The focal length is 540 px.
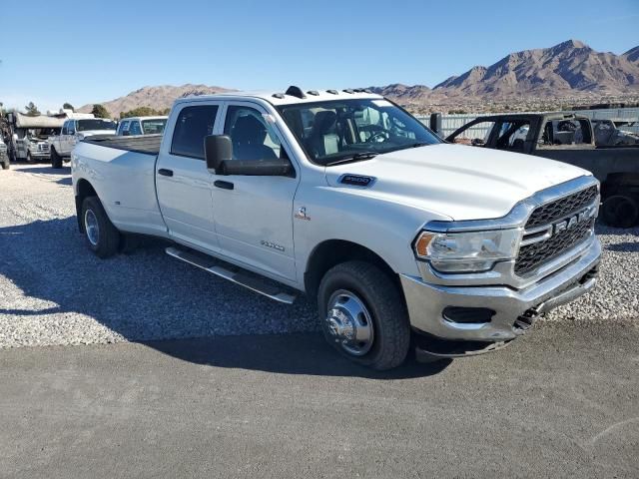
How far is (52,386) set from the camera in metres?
4.02

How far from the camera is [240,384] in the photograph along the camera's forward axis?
3.91 metres

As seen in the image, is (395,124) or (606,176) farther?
(606,176)

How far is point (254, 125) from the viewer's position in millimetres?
4766

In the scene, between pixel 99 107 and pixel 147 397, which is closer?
pixel 147 397

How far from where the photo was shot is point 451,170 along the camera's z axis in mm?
3914

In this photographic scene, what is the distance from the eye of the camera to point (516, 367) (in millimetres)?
3957

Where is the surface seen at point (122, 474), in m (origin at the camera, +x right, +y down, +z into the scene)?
(-1.09, 1.30, 3.01)

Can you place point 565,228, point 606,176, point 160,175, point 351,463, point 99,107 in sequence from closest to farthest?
point 351,463 → point 565,228 → point 160,175 → point 606,176 → point 99,107

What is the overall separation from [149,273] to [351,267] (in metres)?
3.53

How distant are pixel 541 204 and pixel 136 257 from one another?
17.7ft

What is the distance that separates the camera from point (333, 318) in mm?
3998

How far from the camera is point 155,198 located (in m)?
5.95

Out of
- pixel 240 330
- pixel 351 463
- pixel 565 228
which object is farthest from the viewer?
pixel 240 330

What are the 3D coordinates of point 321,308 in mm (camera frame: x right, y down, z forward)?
(19, 533, 4168)

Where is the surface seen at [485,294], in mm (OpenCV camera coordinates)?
(1015, 338, 3311)

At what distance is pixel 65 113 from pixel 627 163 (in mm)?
33068

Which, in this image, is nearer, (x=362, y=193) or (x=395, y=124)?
(x=362, y=193)

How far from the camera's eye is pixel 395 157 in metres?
4.32

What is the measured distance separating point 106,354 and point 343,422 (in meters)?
2.23

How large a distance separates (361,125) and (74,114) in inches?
1270

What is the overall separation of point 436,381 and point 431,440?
694mm

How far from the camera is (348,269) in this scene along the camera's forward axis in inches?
151
